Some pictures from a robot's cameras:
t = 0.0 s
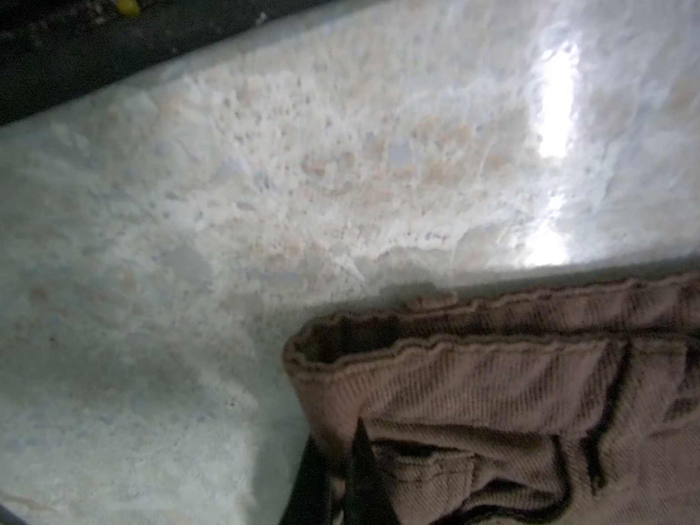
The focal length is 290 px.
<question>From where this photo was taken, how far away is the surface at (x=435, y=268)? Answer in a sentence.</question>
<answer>Seen from the camera, the surface at (x=435, y=268) lies at a depth of 79mm.</answer>
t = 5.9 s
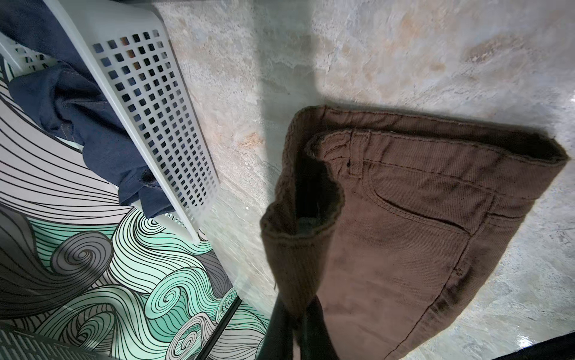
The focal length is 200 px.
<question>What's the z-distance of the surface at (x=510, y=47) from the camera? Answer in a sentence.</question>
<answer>By my estimate, the surface at (x=510, y=47) is 123mm from the camera.</answer>
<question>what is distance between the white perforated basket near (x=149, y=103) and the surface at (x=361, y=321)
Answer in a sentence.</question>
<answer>The Euclidean distance from the white perforated basket near (x=149, y=103) to the surface at (x=361, y=321) measures 531mm.</answer>
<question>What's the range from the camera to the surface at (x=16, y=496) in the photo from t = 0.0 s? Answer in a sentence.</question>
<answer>The depth of the surface at (x=16, y=496) in the photo from t = 0.0 s is 106mm.</answer>
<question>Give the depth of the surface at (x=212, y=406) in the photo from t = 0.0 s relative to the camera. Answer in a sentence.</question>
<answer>The surface at (x=212, y=406) in the photo from t = 0.0 s sits 94mm from the camera.</answer>
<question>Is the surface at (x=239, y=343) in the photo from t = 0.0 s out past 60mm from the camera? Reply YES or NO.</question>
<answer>YES.</answer>
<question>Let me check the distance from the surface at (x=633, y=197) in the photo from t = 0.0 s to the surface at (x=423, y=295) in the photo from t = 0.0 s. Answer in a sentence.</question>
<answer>A straight line from the surface at (x=633, y=197) in the photo from t = 0.0 s to the surface at (x=423, y=295) in the photo from t = 0.0 s would be 54mm long.</answer>
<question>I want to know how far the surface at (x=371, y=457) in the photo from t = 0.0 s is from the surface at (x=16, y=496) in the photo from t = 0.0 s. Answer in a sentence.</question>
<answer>Between the surface at (x=371, y=457) in the photo from t = 0.0 s and the surface at (x=16, y=496) in the photo from t = 0.0 s, the distance is 138mm.</answer>
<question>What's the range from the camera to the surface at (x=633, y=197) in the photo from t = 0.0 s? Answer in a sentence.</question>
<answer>The distance between the lens and the surface at (x=633, y=197) in the photo from t = 0.0 s is 74mm.</answer>
